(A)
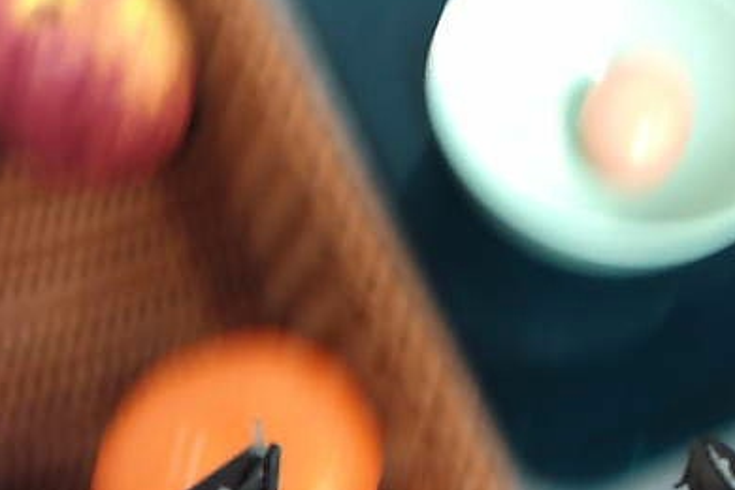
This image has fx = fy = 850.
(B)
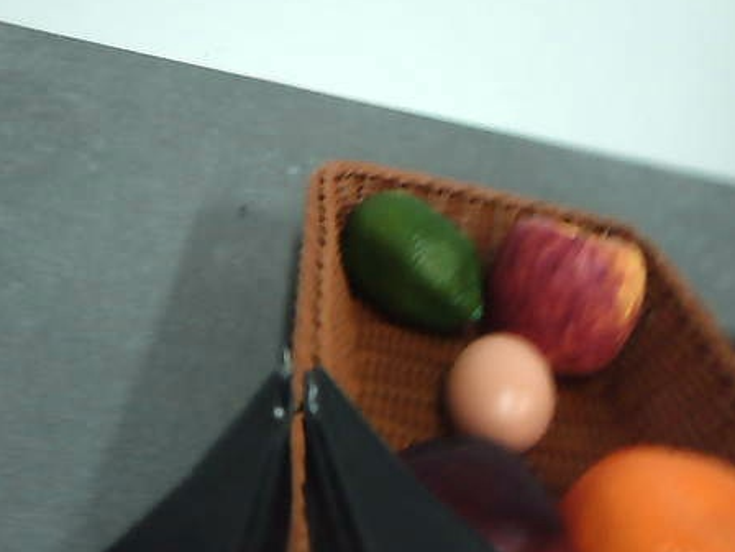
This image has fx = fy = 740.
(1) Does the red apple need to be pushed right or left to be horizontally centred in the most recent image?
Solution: left
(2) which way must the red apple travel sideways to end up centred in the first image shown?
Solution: right
